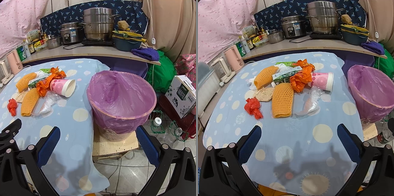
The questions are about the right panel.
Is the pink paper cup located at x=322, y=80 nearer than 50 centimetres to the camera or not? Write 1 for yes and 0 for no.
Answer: 1
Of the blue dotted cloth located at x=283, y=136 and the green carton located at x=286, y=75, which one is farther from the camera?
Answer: green carton
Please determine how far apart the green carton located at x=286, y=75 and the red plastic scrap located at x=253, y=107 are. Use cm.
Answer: 16.6
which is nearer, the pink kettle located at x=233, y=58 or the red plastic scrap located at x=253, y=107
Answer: red plastic scrap
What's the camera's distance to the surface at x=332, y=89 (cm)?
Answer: 31.3
